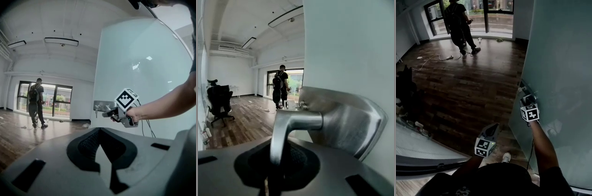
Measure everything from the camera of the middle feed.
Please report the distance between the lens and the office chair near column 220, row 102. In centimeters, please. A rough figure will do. 87cm
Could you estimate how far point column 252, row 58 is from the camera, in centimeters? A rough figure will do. 403cm
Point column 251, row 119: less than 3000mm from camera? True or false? true
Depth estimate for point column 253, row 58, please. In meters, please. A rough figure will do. 3.94m
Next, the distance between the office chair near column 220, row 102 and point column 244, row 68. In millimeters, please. 4032mm
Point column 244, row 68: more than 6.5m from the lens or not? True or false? false
